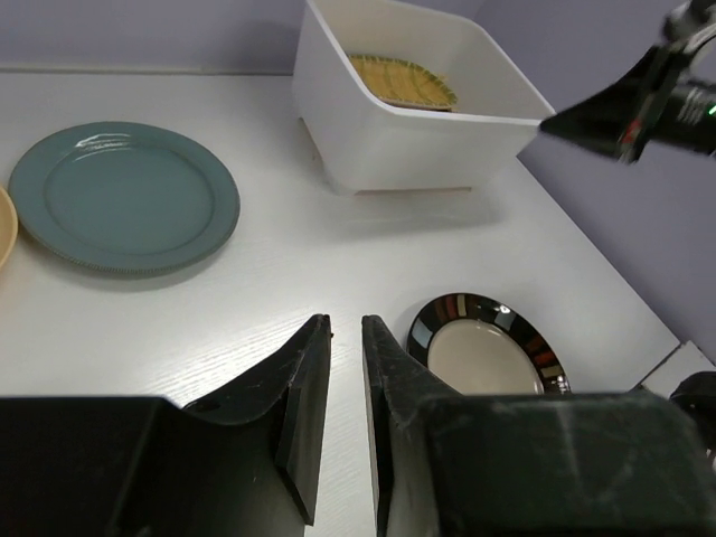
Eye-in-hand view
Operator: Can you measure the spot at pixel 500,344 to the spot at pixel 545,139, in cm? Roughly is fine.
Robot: 48
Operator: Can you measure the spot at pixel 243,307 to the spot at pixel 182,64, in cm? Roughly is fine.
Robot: 42
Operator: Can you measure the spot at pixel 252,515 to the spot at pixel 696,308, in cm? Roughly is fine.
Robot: 86
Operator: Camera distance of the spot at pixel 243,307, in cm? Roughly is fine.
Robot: 46
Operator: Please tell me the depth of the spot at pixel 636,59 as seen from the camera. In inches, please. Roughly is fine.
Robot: 27
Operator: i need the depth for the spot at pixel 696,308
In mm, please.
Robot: 712
